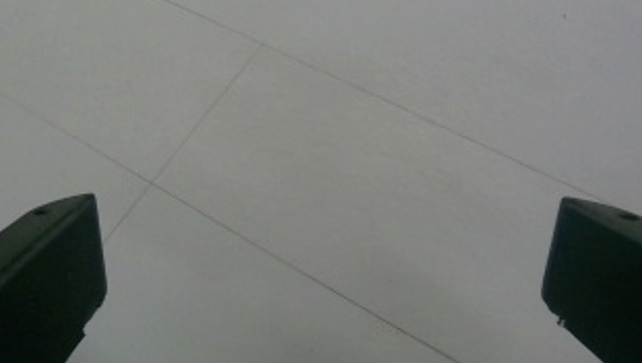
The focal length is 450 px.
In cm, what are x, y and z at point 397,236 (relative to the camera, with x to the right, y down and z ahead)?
(3.2, 2.3, 19.3)

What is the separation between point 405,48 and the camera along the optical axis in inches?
9.28

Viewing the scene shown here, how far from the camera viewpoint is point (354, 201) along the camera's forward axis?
198 millimetres

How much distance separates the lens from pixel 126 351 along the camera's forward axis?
16.6cm

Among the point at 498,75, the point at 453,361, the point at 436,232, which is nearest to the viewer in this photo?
the point at 453,361

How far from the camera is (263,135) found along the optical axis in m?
0.210

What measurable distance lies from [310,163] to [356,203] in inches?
1.07

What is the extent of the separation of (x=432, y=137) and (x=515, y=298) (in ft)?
0.254

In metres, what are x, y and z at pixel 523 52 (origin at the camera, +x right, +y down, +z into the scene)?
(0.102, -0.066, 0.239)

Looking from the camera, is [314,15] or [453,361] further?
[314,15]

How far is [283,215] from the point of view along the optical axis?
0.193 meters

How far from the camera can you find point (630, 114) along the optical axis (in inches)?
8.87

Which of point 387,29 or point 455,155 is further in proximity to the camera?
point 387,29

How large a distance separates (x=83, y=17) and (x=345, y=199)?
0.571ft

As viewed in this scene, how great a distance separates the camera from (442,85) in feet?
0.744

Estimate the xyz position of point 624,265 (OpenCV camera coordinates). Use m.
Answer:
(0.049, 0.014, 0.076)

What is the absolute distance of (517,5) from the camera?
252 millimetres

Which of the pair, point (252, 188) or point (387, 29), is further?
point (387, 29)

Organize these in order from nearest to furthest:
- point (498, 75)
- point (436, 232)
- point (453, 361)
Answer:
point (453, 361) < point (436, 232) < point (498, 75)

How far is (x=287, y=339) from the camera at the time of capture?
0.565 feet

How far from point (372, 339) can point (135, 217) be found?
0.111 metres

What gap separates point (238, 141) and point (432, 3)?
0.133 meters

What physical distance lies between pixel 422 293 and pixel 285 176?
0.248ft
